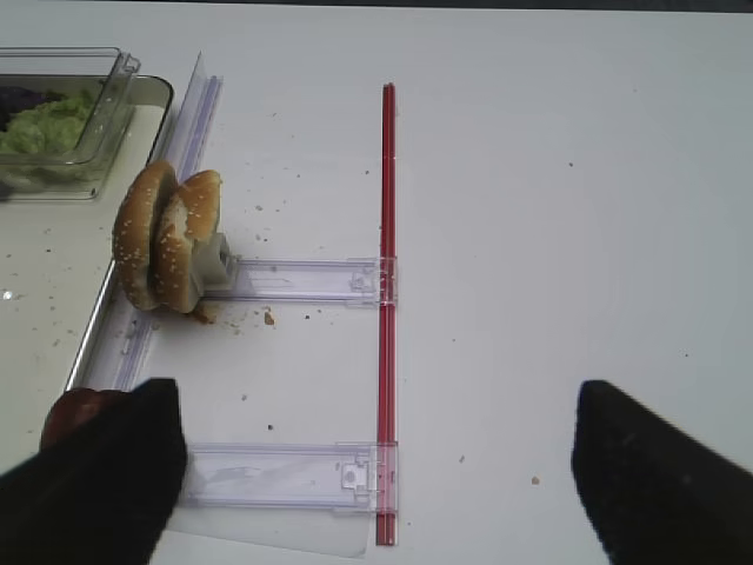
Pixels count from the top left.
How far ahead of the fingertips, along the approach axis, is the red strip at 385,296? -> 26.8 cm
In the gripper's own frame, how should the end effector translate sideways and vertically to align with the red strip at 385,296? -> 0.6 cm to the right, then 9.5 cm down
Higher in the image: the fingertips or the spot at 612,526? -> the fingertips
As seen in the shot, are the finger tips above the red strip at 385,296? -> no
